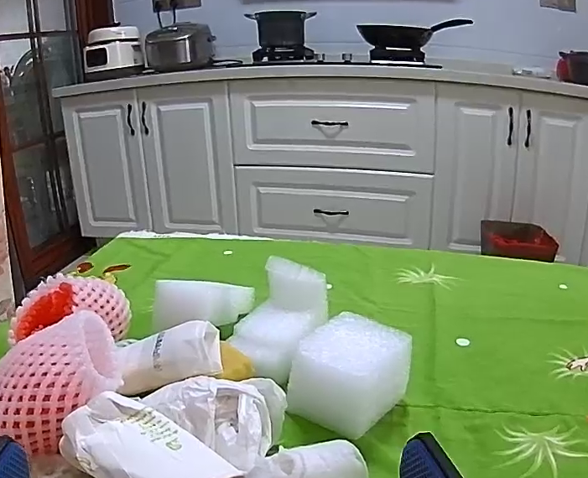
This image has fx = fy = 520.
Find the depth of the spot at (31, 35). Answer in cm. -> 204.5 cm
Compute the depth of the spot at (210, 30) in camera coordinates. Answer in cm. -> 229.6 cm
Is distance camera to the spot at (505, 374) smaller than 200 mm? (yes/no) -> no
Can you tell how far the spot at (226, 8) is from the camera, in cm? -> 225.3 cm
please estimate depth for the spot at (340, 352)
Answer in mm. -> 325 mm
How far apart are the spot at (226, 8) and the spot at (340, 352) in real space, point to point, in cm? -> 227.2 cm
